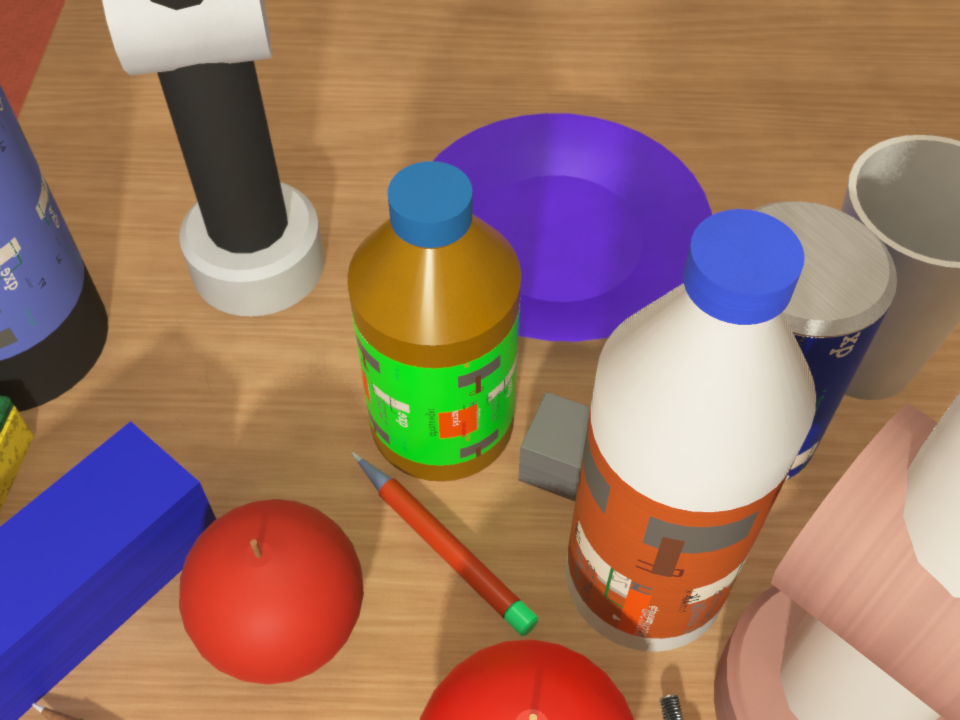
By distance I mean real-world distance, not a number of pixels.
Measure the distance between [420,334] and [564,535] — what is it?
12.7cm

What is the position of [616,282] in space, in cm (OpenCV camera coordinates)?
(7.0, -4.0, 54.1)

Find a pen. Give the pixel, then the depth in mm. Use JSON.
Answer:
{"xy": [451, 550], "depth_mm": 450}

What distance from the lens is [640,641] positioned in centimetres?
42.7

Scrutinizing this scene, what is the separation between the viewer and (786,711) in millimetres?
387

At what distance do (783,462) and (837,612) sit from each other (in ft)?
0.15

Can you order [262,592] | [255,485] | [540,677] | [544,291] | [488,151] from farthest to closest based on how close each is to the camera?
[488,151]
[544,291]
[255,485]
[262,592]
[540,677]

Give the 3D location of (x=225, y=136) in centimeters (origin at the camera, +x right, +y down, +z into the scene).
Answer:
(-10.8, -9.5, 45.1)

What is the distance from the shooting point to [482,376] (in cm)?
42.1

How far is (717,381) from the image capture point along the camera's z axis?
300 mm

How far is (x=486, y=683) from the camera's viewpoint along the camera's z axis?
35.8 centimetres

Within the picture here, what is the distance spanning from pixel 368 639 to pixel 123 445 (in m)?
0.13

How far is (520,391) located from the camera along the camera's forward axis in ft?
1.67

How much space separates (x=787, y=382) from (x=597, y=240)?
260mm

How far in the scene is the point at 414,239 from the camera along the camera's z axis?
0.38 m

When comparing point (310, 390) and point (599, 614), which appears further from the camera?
point (310, 390)

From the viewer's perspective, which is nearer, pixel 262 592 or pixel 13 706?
pixel 262 592

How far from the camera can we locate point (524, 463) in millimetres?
465
